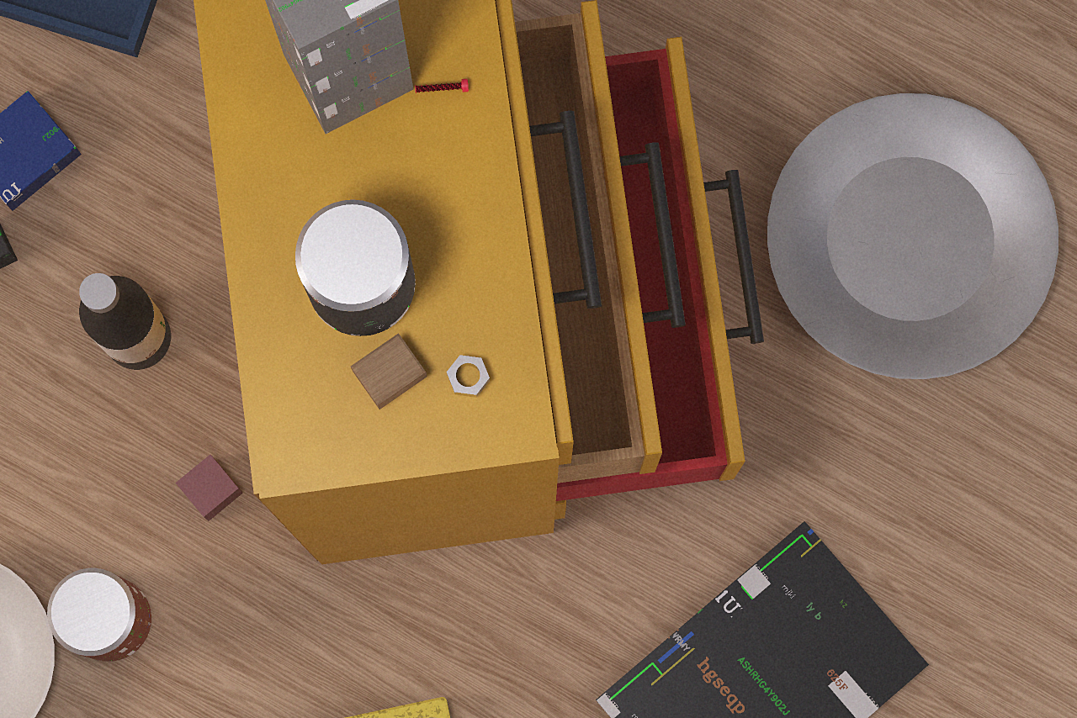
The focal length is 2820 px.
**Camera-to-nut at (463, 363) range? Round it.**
Somewhere near 1.9 m.

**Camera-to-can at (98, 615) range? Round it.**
Somewhere near 2.4 m.

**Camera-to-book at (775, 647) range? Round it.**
Somewhere near 2.5 m.

